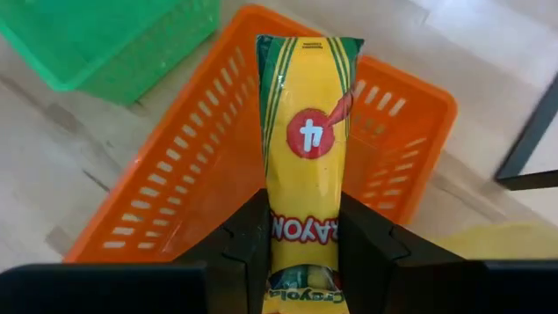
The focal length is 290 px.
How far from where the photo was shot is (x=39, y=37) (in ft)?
0.560

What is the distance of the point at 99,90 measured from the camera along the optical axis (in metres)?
0.150

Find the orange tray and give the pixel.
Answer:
(164, 189)

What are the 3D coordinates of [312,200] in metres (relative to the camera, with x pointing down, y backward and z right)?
(0.013, -0.086, 0.010)

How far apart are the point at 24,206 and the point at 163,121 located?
12.9 cm

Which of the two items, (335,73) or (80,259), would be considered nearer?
(335,73)

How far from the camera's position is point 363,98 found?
0.153 m

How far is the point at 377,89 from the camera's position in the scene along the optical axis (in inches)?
5.61

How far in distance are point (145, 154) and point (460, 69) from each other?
0.203 meters

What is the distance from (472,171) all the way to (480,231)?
3.6 cm

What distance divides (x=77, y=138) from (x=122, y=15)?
95 millimetres

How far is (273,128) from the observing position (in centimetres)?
8.7

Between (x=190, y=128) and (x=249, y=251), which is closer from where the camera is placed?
(x=249, y=251)

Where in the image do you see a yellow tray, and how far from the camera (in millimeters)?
[498, 241], 166 millimeters

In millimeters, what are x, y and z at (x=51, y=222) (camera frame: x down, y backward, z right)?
(40, -175, -141)

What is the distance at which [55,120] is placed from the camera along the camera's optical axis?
0.192 m

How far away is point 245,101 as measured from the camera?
177mm

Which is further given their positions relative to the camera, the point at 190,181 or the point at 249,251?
the point at 190,181

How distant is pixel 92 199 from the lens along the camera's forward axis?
17.8cm
